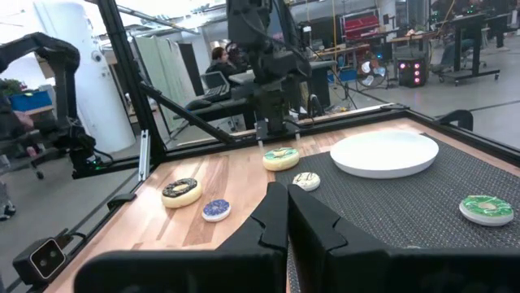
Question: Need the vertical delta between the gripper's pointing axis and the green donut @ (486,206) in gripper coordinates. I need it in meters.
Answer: Down by 0.123 m.

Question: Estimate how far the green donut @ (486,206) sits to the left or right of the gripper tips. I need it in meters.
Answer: Right by 0.261 m.

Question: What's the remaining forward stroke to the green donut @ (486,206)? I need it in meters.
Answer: Around 0.179 m.

